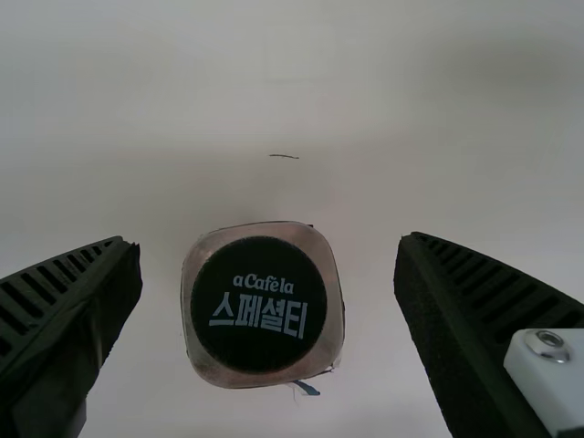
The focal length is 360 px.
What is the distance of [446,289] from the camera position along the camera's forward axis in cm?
8.8

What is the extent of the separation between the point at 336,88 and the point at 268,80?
57 mm

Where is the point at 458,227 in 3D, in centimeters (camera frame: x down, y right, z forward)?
(1.1, 13.0, 27.7)

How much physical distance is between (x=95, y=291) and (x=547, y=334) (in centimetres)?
9.9

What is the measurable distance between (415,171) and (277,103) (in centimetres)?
12.4

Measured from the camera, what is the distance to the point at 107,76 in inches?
11.28

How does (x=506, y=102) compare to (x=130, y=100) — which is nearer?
(x=130, y=100)

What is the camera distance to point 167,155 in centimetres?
27.6

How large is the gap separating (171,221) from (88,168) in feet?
0.251

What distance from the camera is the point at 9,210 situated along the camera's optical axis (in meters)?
0.259

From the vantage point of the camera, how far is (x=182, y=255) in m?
0.260

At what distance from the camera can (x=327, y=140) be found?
11.27 inches

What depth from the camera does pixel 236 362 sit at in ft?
0.312

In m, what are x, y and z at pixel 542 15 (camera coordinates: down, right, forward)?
(-0.182, 0.231, 0.326)

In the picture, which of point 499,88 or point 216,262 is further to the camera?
point 499,88

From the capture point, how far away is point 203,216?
26.7 cm

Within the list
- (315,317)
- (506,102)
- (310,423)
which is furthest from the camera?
(506,102)

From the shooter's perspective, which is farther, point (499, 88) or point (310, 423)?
point (499, 88)

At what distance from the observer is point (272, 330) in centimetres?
9.7

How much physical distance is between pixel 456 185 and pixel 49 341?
284 mm

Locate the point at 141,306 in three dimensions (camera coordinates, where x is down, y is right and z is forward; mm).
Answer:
(66, -106, 251)

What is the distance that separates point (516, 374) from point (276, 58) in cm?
29.0

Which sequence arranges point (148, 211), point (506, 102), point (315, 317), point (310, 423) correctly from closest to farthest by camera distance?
1. point (315, 317)
2. point (310, 423)
3. point (148, 211)
4. point (506, 102)
